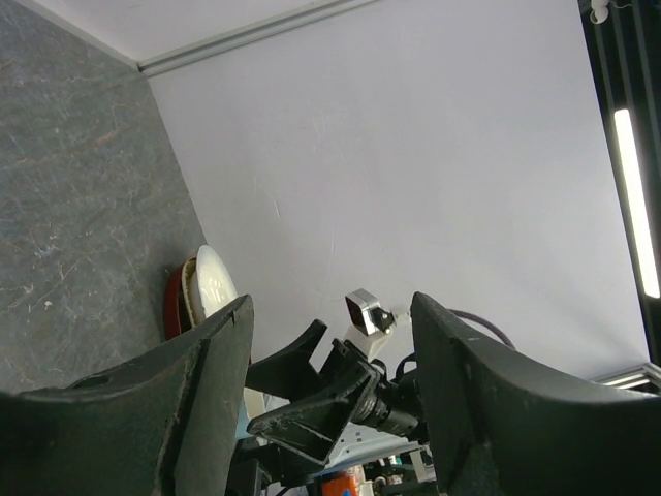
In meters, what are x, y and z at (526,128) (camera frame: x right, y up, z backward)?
(0.422, 0.269, -0.893)

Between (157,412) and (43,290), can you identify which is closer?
(157,412)

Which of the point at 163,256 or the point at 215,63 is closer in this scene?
the point at 163,256

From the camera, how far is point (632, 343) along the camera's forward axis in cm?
98.3

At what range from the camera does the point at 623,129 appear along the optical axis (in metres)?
1.782

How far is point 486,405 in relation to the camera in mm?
73

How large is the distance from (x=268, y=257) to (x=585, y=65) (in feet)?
2.695

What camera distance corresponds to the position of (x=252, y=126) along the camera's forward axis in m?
0.893

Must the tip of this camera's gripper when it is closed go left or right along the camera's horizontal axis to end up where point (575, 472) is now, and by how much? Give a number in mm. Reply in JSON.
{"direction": "right", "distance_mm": 33}

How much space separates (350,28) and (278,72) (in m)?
0.182

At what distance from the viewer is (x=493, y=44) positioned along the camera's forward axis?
2.845 feet

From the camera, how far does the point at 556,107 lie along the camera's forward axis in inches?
34.95

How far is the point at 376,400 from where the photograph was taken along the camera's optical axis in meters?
0.446

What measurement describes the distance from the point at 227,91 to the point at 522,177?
682 mm

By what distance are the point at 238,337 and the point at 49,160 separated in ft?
1.536

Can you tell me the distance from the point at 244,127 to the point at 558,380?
2.968 ft

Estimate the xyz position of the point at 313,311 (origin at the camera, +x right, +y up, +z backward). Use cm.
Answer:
(-5.4, -14.7, -96.1)

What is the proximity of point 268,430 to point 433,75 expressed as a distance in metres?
0.797

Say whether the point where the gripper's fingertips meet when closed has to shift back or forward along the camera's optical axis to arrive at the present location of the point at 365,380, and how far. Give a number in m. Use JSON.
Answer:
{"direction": "forward", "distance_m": 0.245}

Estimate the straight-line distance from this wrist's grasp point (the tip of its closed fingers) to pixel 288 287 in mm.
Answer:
812

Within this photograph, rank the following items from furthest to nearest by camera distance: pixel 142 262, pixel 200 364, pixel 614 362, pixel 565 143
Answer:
1. pixel 614 362
2. pixel 565 143
3. pixel 142 262
4. pixel 200 364

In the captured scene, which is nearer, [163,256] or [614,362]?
[163,256]

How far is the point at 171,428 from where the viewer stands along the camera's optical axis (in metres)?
0.076

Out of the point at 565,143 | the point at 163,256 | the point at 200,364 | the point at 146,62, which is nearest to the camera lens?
the point at 200,364

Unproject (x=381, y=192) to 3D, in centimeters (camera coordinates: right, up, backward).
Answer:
(10.2, 12.8, -91.6)

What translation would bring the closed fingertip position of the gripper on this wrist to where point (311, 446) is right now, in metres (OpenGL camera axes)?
(-0.022, -0.167, -0.228)

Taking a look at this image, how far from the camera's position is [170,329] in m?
0.600
